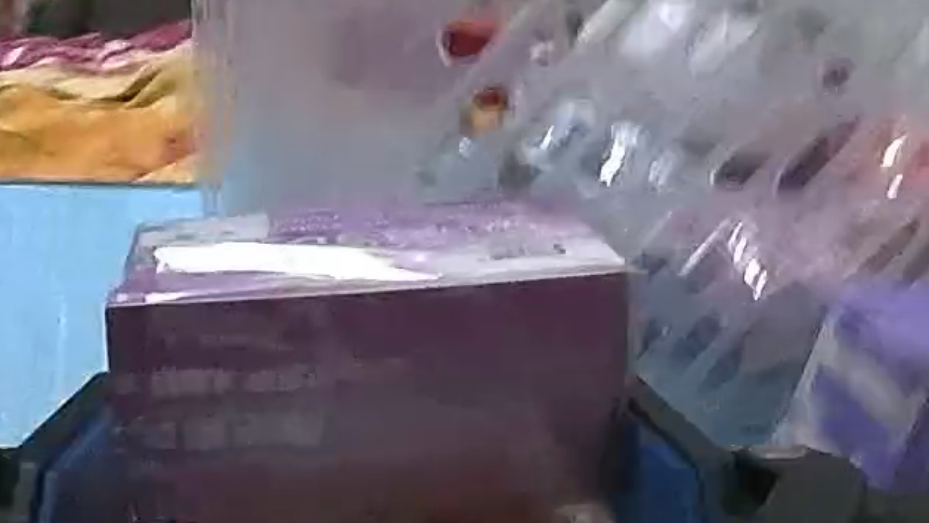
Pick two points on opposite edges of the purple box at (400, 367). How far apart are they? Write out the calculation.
Physical size ~ 6.5 cm
Edges: (109, 382), (627, 357)
Apparent size = sqrt((627 - 109)**2 + (382 - 357)**2) = 519 px
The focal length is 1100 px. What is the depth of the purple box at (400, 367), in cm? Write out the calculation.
Depth = focal length * physical size / apparent size = 1100 * 6.5 / 519 = 13.8 cm
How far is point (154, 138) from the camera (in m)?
0.953
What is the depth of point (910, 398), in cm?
19.3
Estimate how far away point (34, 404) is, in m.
0.236
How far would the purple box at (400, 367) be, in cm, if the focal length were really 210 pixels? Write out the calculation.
Depth = focal length * physical size / apparent size = 210 * 6.5 / 519 = 2.6 cm
